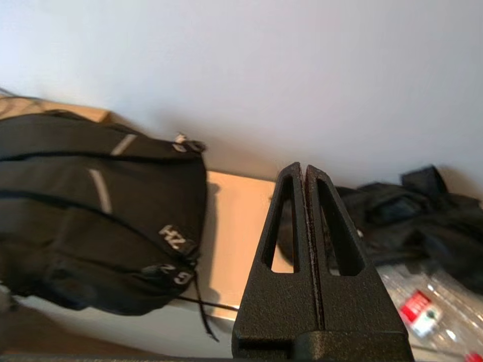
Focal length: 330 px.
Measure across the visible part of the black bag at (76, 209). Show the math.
Physical size ≈ 30.7 cm
Opposite edges: (61, 305), (91, 121)
Apparent size = sqrt((91 - 61)^2 + (305 - 121)^2) = 186 px
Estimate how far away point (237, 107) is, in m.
0.67
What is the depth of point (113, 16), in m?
0.57
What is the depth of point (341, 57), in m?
0.56
